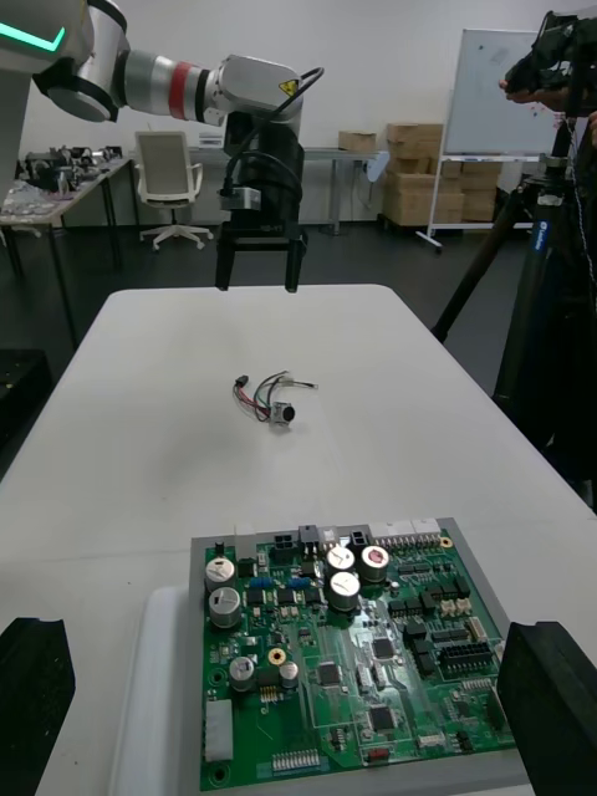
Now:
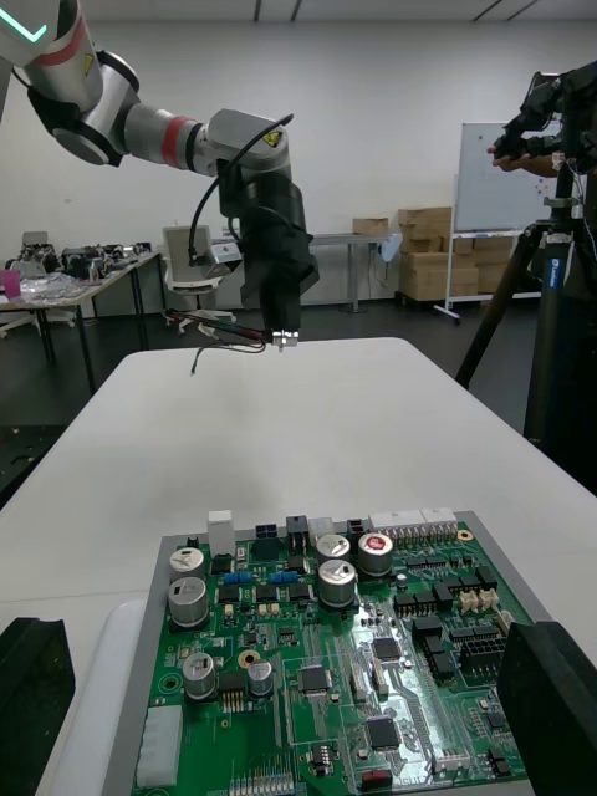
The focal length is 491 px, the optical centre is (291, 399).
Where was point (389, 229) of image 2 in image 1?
[377, 146]
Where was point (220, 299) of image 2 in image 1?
[197, 214]
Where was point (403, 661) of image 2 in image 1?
[396, 658]
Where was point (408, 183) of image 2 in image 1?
[400, 94]
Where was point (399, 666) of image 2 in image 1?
[393, 663]
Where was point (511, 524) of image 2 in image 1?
[479, 495]
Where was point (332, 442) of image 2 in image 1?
[320, 404]
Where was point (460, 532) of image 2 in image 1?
[442, 540]
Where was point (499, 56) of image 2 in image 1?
out of view
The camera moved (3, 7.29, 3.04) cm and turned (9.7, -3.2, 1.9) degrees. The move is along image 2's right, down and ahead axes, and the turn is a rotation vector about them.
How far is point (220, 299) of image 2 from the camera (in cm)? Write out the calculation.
Same point in image 1: (197, 214)
Lens distortion: small
With the camera's turn undone = (197, 214) rotated by (-9.7, 3.2, -1.9) degrees = (224, 308)
Shift in y = 308 - 299 = 9 px, too small to triangulate
Depth: about 513.4 cm
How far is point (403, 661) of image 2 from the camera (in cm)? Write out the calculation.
Same point in image 1: (396, 658)
Lens distortion: small
With the camera's turn undone = (396, 658) rotated by (-9.7, 3.2, -1.9) degrees = (450, 776)
Shift in y = 776 - 661 = 115 px
Pixels from centre = 776 - 399 = 377 px
Depth = (focal length * move down - pixels from centre * move ahead) / shift = (491 * 7.29 - 377 * 3.04) / 115 = (3579.39 - 1146.08) / 115 = 2433.31 / 115 = 21.2 cm
